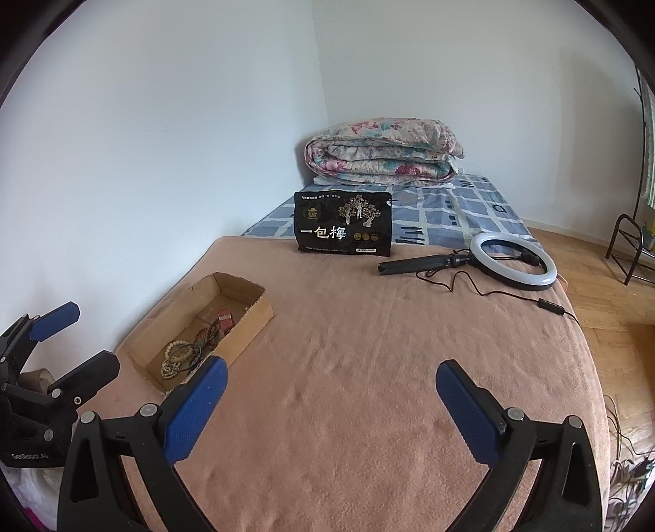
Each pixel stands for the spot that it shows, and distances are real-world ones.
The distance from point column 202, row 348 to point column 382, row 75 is one hundred sixty-five centimetres.
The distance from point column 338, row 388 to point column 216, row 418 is nineteen centimetres.
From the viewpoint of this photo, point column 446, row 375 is ten centimetres away.
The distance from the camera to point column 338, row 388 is thirty-three centimetres.
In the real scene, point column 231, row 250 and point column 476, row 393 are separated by seventy-two centimetres, point to point.
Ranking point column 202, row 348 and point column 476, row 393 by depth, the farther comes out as point column 202, row 348.
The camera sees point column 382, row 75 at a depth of one hundred eleven centimetres.
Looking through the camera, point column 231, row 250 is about seventy centimetres away.
